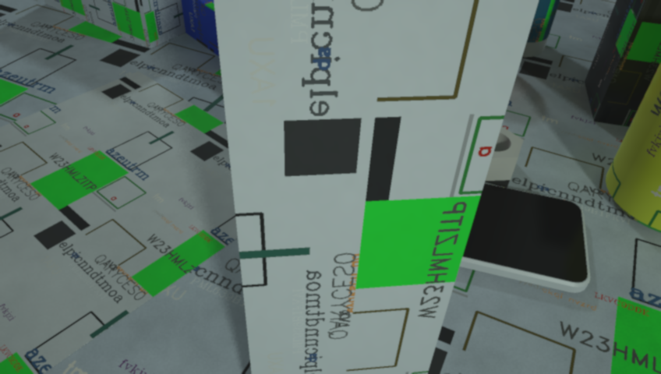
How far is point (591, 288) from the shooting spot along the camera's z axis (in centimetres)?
31.1

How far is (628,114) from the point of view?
431mm

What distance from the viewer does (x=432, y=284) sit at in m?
0.18

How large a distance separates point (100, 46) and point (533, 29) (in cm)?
39.9

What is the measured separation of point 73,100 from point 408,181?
367 millimetres

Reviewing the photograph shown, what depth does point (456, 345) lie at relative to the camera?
0.916ft

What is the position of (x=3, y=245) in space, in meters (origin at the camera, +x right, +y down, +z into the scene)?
(-0.189, 0.034, 0.317)

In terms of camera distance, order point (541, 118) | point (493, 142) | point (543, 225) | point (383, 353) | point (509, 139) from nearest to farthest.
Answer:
1. point (493, 142)
2. point (383, 353)
3. point (543, 225)
4. point (509, 139)
5. point (541, 118)

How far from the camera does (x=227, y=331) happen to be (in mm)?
280

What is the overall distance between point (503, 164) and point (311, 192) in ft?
0.83

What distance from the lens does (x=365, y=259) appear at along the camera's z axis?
0.566ft

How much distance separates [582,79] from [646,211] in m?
0.19

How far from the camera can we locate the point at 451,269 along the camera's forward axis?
181 mm

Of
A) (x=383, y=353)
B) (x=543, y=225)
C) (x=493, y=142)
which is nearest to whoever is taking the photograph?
(x=493, y=142)

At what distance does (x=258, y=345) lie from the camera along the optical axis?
0.20m

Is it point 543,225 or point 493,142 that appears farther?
point 543,225

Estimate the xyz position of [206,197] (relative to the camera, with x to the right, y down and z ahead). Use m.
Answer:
(-0.080, 0.007, 0.355)

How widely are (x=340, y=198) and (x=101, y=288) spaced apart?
0.649 feet

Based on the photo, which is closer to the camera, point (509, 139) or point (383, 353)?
point (383, 353)

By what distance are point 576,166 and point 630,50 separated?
9.4 centimetres

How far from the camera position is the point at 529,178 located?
1.260ft

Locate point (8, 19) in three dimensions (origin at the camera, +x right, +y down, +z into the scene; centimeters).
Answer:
(-31.6, -16.5, 53.7)

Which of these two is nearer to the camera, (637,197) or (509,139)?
(637,197)
